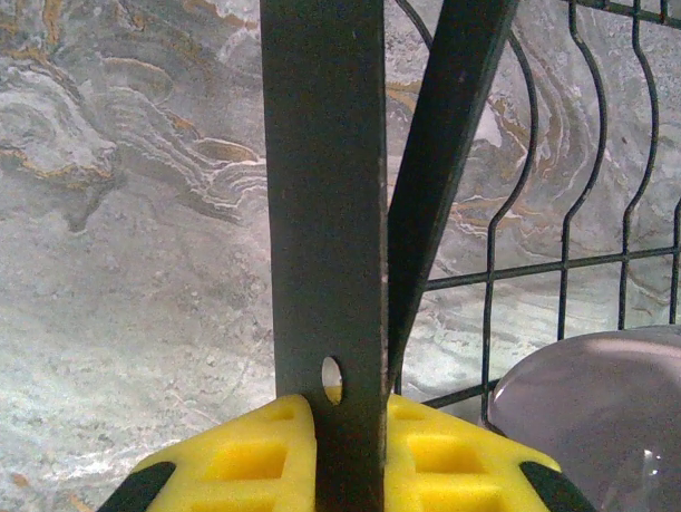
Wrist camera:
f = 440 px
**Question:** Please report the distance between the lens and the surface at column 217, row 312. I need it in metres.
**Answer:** 0.123 m.

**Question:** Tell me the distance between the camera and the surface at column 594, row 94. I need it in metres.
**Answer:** 0.187 m.

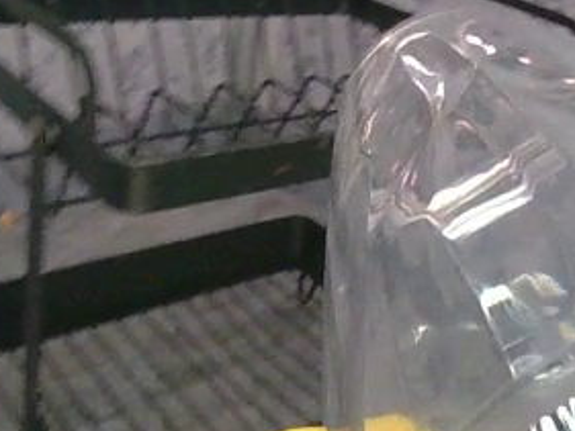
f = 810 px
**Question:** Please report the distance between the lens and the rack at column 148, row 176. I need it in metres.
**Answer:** 0.242 m.

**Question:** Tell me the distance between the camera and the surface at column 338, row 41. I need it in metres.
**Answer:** 0.799 m.

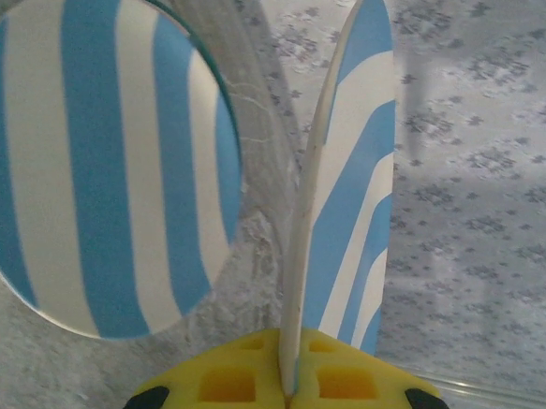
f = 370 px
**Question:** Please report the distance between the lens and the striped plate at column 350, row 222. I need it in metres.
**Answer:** 0.155 m.

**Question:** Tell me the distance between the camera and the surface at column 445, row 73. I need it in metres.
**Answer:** 0.367 m.

